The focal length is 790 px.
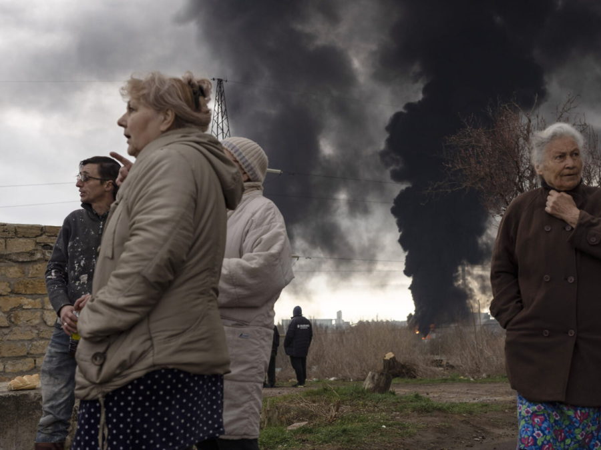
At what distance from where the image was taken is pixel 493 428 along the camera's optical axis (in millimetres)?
8165

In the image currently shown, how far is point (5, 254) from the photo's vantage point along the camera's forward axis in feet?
32.4

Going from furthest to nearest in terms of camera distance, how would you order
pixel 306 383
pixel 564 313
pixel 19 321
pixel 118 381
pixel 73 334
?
pixel 306 383
pixel 19 321
pixel 73 334
pixel 564 313
pixel 118 381

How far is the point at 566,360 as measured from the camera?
10.4 ft

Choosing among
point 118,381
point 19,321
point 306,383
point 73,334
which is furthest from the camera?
point 306,383

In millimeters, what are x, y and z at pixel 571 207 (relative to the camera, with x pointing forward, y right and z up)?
(3333, 1163, 77)

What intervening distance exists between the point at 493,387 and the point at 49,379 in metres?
11.7

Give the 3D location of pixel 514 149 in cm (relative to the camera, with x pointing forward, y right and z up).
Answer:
(1683, 462, 164)

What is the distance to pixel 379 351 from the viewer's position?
22033 mm

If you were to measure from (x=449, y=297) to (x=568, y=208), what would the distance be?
66.9 meters

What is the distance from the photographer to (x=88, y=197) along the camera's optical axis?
4.69 meters

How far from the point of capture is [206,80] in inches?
115

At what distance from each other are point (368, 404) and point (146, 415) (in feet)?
23.8

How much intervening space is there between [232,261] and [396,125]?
63246 millimetres

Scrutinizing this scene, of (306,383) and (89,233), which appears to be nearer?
(89,233)

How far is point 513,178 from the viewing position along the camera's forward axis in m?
16.6

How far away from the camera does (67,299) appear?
452 cm

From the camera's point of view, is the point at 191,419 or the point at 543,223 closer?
the point at 191,419

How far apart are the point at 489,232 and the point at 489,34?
16696 mm

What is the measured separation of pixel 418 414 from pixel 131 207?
6.79m

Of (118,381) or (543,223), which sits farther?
(543,223)

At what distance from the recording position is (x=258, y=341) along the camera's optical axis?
3477 millimetres

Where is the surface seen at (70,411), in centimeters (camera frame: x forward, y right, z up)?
(456, -132, -107)
